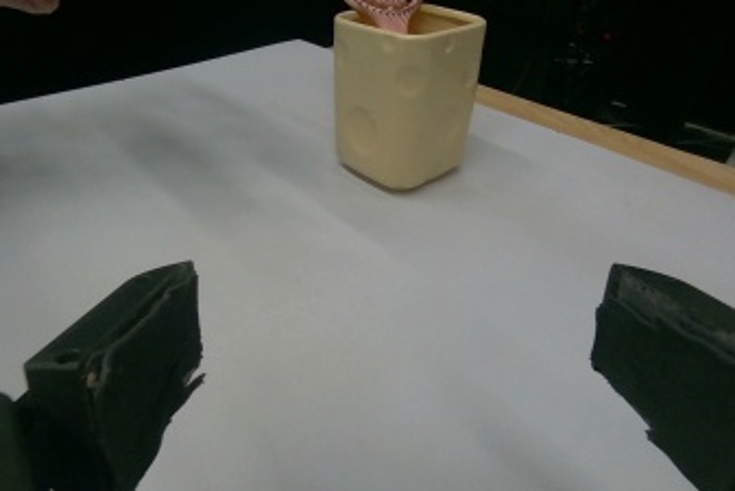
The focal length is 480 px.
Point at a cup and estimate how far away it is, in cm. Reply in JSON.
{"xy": [408, 92], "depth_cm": 29.6}
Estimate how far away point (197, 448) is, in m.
0.19
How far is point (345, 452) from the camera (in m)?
0.19
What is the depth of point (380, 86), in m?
0.30
